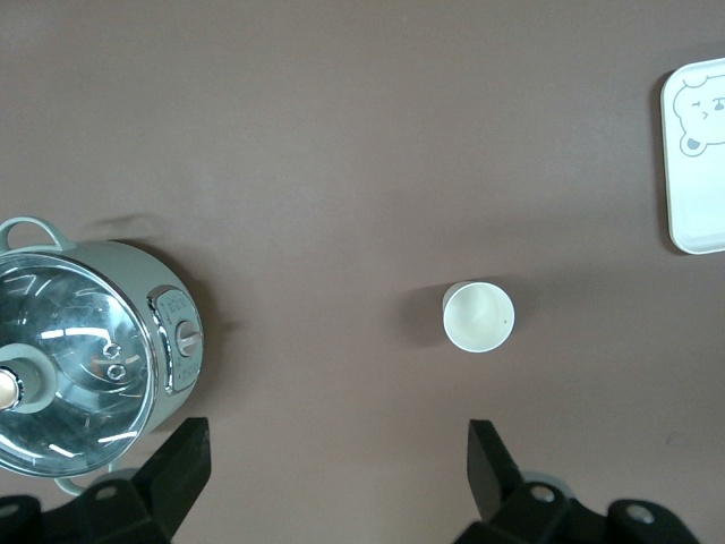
From where the picture was taken, the cup is about 0.528m away.
The cup has a width of 0.078m.
Measured from the camera, the tray is 0.510m away.
